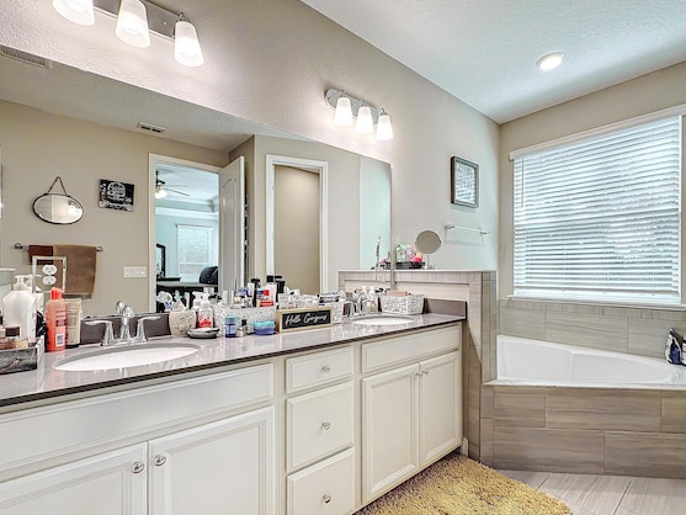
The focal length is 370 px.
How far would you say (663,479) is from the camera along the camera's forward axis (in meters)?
1.85

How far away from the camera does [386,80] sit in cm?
259

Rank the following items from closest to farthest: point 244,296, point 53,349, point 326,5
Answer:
point 53,349 < point 244,296 < point 326,5

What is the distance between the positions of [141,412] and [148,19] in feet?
5.01

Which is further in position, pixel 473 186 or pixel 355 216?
pixel 473 186

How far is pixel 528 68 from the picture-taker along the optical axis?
2704 mm

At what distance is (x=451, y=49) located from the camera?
8.26 feet

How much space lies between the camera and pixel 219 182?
1.80 m

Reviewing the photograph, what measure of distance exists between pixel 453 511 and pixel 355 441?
1.87 ft

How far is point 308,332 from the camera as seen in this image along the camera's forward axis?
5.53 ft

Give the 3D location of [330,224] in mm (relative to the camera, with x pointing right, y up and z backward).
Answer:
(-73, 192, -2232)

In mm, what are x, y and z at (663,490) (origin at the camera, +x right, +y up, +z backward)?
(1564, -1141, -1759)

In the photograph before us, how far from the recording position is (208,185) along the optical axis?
1763 millimetres

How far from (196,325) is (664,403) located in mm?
2354

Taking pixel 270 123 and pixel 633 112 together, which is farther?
pixel 633 112

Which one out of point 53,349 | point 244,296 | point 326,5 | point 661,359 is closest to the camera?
point 53,349

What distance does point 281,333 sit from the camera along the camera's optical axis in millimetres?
1644

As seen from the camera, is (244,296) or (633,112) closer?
(244,296)

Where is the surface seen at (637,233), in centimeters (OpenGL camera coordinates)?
(217, 17, -272)

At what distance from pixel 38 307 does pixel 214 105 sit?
3.63ft

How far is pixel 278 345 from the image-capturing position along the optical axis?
4.41 ft

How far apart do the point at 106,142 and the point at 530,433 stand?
2.45 metres

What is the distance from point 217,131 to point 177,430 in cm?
132
